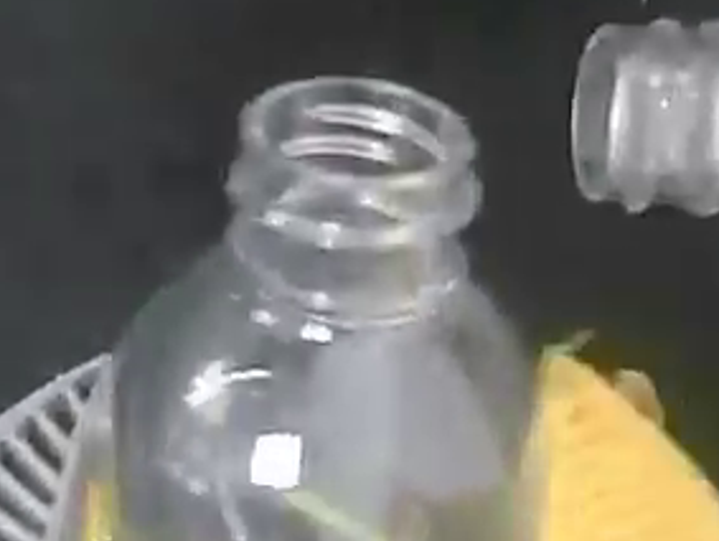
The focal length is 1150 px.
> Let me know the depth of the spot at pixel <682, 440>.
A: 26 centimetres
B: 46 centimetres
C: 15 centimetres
C
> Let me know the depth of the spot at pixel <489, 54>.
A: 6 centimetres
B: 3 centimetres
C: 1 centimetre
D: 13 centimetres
D
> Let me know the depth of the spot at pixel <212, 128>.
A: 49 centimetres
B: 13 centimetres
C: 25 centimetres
B
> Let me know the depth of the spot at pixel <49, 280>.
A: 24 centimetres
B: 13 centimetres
B
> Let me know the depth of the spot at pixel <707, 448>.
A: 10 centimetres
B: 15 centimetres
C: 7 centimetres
B
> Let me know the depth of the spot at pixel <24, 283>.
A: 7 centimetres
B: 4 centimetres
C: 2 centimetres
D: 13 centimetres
D
